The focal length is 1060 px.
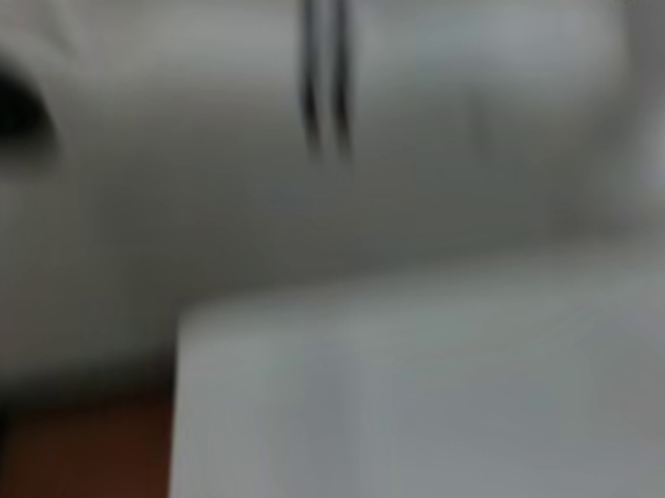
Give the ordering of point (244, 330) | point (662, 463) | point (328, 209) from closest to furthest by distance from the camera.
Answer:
point (662, 463) → point (244, 330) → point (328, 209)

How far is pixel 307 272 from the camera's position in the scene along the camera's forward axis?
1.833m

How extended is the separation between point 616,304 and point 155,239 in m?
1.031

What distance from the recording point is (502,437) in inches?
31.32

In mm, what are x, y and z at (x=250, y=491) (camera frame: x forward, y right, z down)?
(769, -59, 175)

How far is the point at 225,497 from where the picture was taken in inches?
30.22

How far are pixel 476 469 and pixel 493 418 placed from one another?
7.0 centimetres

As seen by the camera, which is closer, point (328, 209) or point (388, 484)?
point (388, 484)

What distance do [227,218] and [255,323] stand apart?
31.10 inches

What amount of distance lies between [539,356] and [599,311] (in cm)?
10.1

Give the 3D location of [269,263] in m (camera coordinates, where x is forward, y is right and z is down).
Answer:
(1.834, -0.108, 0.026)

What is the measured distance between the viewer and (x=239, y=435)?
84.2 centimetres

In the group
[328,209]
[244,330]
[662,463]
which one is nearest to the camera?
[662,463]

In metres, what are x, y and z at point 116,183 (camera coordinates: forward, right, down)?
(1.794, -0.352, -0.108)

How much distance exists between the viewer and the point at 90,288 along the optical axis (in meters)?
1.917

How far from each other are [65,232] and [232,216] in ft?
0.963

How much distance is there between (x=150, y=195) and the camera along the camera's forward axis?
1796 millimetres

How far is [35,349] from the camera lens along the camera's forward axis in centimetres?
199.2

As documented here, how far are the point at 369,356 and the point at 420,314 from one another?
92 millimetres

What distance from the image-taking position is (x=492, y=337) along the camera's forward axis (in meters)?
0.948

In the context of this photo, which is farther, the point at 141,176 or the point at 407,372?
the point at 141,176

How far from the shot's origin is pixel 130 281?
74.45 inches
